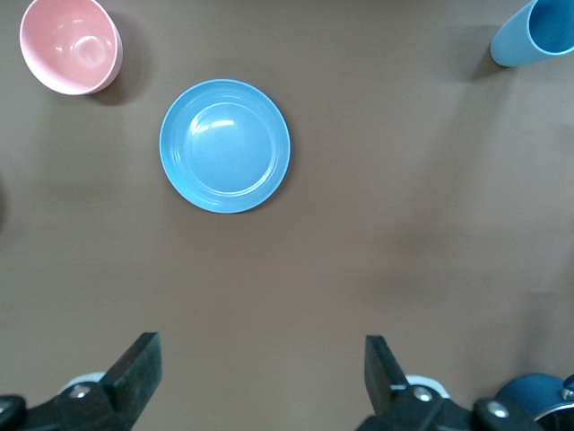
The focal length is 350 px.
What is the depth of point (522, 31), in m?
0.43
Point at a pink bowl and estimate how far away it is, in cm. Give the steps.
Location: (70, 42)
Edge pixels: (21, 47), (121, 47)
Apparent span = 121 - 21 = 100 px
Real span ≈ 14.3 cm
Depth = focal length * real span / apparent span = 350 * 14.3 / 100 = 50.0 cm
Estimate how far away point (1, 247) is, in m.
0.58
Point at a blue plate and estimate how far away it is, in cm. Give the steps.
Location: (224, 135)
Edge pixels: (225, 79), (225, 212)
Apparent span = 212 - 79 = 133 px
Real span ≈ 19.9 cm
Depth = focal length * real span / apparent span = 350 * 19.9 / 133 = 52.4 cm
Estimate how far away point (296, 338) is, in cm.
59.8
